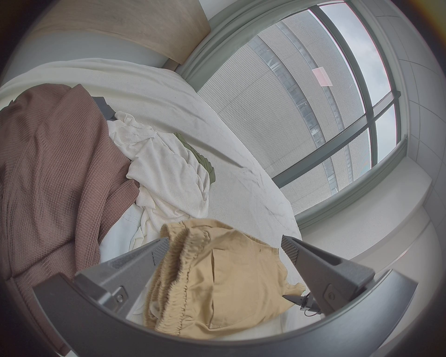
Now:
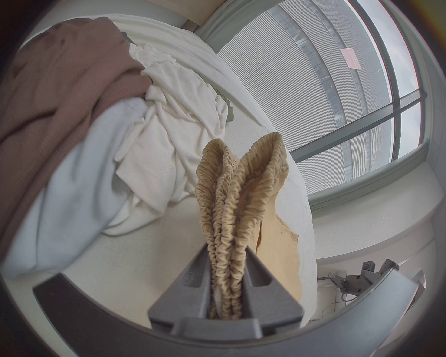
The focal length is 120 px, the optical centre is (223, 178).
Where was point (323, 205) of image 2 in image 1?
[312, 222]
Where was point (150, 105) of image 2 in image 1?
[142, 211]
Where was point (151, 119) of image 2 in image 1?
[146, 228]
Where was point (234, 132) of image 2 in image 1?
[217, 191]
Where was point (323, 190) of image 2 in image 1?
[309, 208]
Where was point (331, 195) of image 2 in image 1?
[317, 212]
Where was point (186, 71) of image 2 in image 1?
[167, 151]
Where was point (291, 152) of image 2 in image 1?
[274, 178]
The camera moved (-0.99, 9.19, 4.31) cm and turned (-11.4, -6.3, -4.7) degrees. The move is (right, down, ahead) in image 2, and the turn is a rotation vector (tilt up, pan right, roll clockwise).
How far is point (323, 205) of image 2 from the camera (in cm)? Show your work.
Same point in image 1: (312, 222)
Lens distortion: too large to triangulate
Depth by eye ≈ 148.3 cm
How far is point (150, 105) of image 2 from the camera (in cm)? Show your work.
Same point in image 1: (142, 211)
Lens distortion: too large to triangulate
Depth by eye ≈ 11.6 cm
